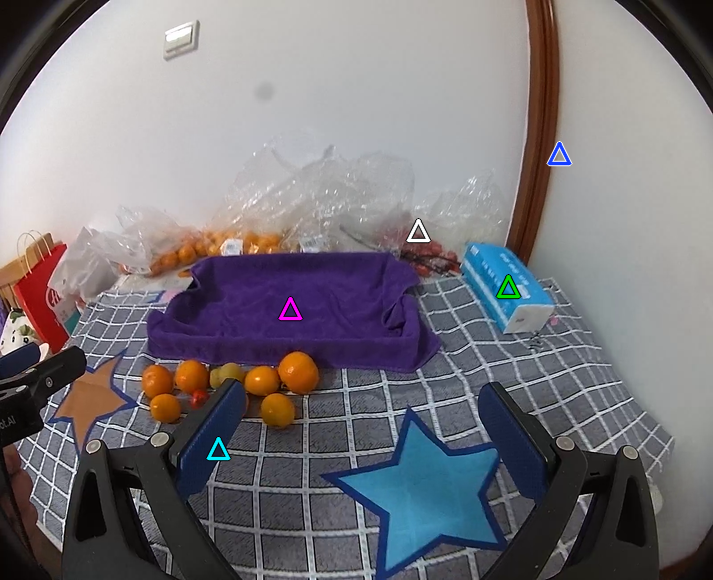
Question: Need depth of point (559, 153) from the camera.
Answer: 16.5 inches.

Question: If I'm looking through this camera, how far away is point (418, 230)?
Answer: 20.8 inches.

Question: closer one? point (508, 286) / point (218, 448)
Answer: Point (218, 448).

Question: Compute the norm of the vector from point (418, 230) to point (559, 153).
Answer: 15.2 inches.

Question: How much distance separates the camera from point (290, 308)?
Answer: 14.9 inches.

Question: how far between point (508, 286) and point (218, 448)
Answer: 14.5 inches.

